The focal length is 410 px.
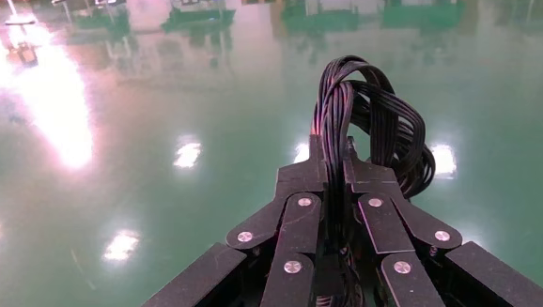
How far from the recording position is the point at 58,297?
1.781 meters

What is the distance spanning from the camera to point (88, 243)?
2.048 m

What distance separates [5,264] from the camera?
1.995 m

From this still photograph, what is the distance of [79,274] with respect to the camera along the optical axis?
6.160 feet

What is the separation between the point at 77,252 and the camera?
2.006m

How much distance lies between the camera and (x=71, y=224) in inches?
86.01

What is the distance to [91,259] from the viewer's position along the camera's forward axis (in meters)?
1.945
